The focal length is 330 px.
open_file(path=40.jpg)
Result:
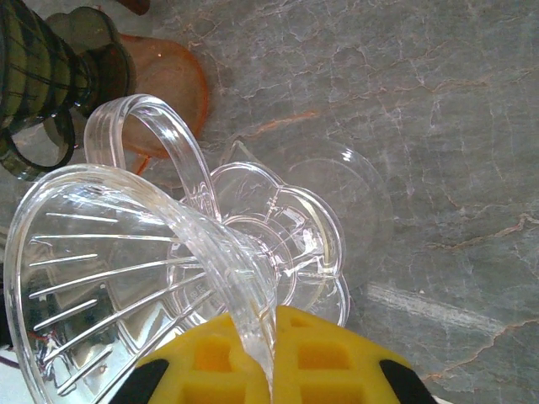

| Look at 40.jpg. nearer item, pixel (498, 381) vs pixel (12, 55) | Pixel (12, 55). |
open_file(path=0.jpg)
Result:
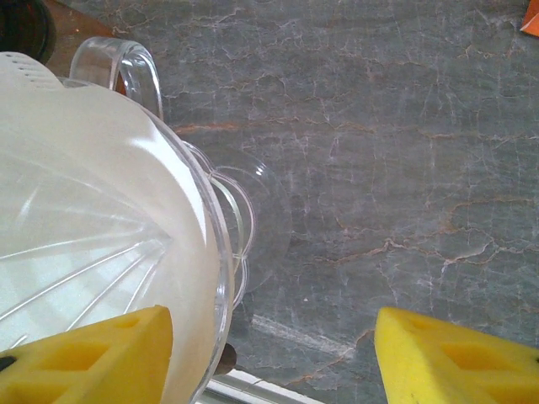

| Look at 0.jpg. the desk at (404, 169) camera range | 25.9 cm. |
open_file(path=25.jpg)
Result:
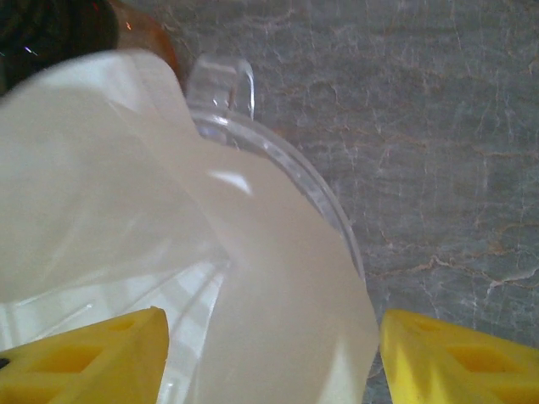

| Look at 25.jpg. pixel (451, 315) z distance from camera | 25.5 cm. |
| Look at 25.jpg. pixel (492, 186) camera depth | 24.8 cm. |
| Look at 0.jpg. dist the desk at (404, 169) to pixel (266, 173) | 10.9 cm. |
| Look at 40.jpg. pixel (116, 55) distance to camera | 21.0 cm. |
